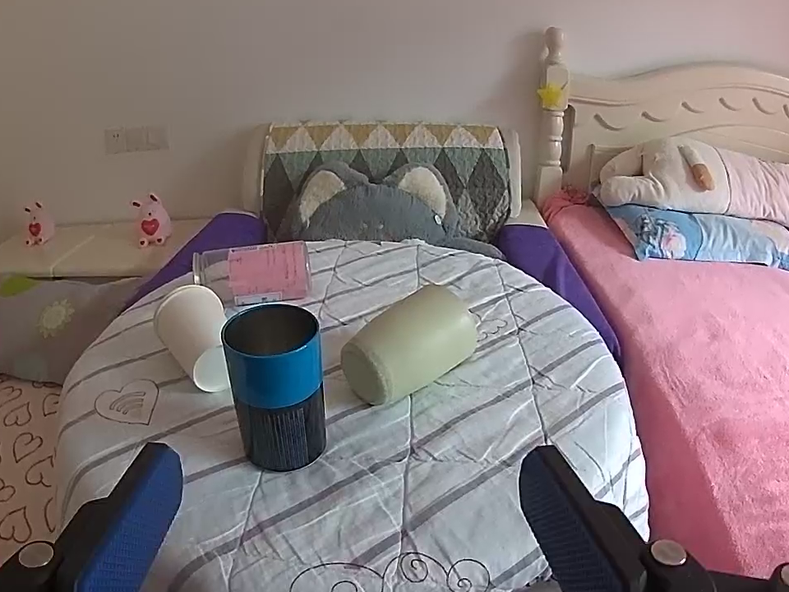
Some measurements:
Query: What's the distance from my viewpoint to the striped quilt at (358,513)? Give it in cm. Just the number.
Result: 32.7
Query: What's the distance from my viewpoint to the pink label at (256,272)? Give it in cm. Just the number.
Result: 57.2
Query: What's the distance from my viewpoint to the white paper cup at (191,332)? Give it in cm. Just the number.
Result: 44.6
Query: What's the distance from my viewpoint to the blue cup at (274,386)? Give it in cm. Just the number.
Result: 32.3
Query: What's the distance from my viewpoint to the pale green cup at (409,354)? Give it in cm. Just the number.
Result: 41.5
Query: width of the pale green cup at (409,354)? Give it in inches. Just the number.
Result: 3.0
